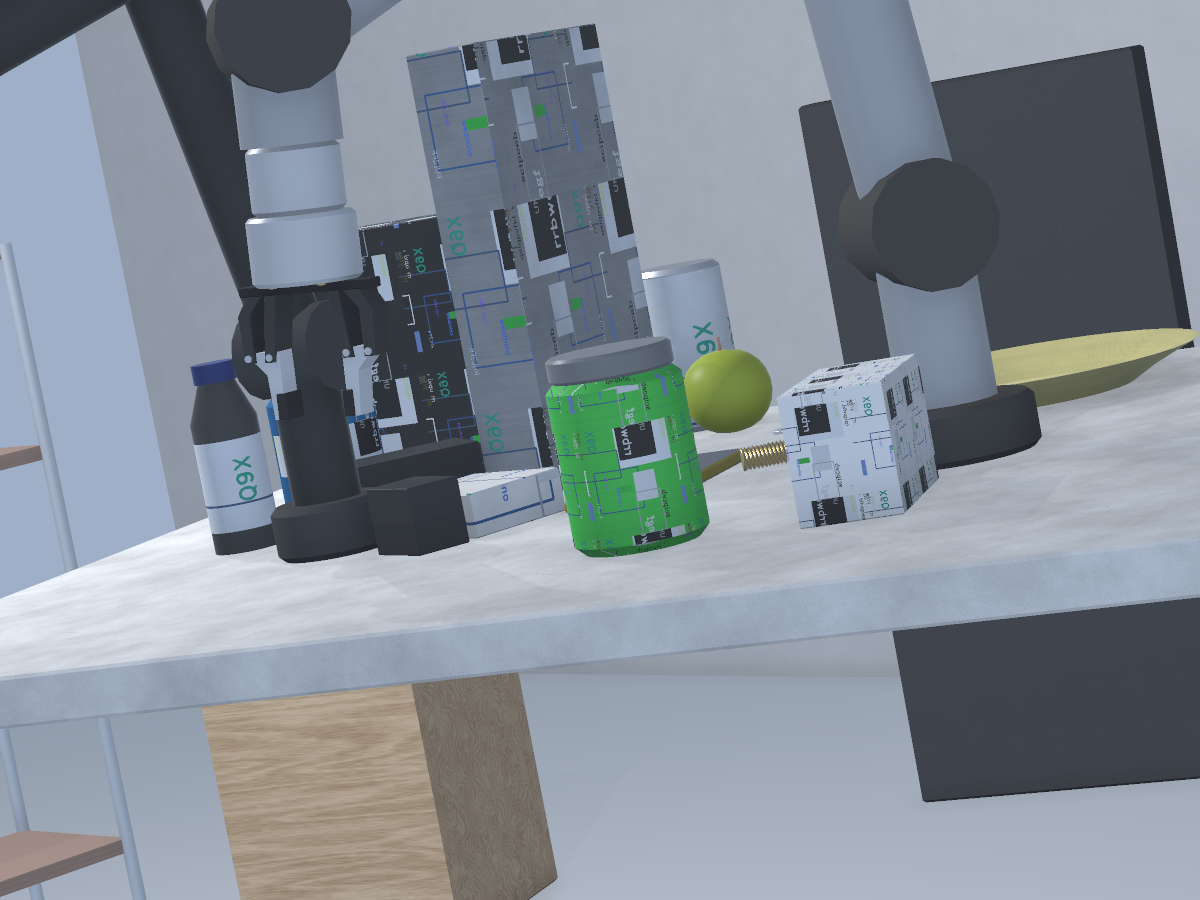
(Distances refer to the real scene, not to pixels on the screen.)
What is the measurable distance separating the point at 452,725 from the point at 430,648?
2.849m

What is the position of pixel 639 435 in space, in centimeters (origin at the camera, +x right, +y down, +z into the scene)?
(2.2, -0.8, 195.1)

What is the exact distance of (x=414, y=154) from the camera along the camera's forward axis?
6588 millimetres

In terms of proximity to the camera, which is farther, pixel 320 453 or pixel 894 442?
pixel 320 453

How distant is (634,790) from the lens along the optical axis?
17.773 ft

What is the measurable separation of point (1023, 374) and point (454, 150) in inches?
17.60

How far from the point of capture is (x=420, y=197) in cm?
660.2

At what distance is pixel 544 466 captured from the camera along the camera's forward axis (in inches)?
91.30

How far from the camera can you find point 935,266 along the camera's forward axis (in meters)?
2.066

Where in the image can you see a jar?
(625, 448)

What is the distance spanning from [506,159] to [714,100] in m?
3.687

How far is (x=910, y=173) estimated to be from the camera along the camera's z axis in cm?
205.9

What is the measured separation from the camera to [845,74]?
2.073 meters

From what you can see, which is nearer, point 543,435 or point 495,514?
point 495,514

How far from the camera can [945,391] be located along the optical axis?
208.8 centimetres

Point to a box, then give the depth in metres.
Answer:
(858, 441), 1.921 metres

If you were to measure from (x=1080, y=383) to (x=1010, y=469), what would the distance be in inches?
10.56

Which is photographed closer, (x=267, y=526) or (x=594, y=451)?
(x=594, y=451)

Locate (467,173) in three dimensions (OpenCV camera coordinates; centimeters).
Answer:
(-8.9, -18.6, 230.4)
